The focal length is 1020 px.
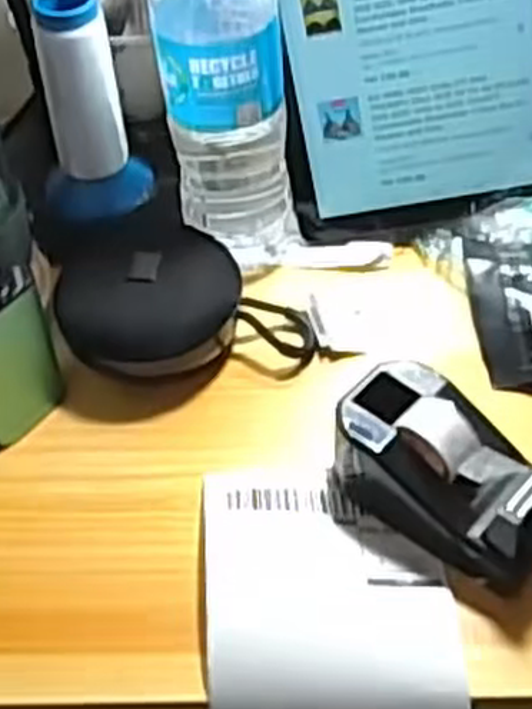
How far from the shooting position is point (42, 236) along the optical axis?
55.5cm

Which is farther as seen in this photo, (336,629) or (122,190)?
(122,190)

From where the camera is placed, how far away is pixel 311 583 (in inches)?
17.00

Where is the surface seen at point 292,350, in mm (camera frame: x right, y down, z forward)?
(13, -2, 518)

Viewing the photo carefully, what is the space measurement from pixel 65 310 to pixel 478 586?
0.236 meters

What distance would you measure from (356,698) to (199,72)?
275 millimetres

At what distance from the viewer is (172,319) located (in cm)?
50.8

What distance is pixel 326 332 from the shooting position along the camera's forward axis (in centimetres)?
52.6

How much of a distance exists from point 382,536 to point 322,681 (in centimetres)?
6.8

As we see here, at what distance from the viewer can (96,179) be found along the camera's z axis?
56.5 centimetres

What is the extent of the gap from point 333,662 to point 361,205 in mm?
250

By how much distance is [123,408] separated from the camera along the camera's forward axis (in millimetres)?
515

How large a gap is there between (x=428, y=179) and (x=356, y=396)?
0.159 meters

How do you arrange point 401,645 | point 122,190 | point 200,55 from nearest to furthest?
point 401,645, point 200,55, point 122,190

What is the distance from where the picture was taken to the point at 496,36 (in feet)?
1.674

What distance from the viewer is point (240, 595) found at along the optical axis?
0.426 metres

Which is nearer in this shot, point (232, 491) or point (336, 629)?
point (336, 629)

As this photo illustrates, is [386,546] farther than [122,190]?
No

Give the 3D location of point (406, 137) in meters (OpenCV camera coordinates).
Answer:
(0.076, -0.117, 0.541)

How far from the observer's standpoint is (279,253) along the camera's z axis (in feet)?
1.883

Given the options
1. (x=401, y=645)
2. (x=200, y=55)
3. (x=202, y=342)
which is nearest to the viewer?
(x=401, y=645)

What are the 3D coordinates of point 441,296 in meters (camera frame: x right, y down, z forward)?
(0.094, -0.032, 0.549)
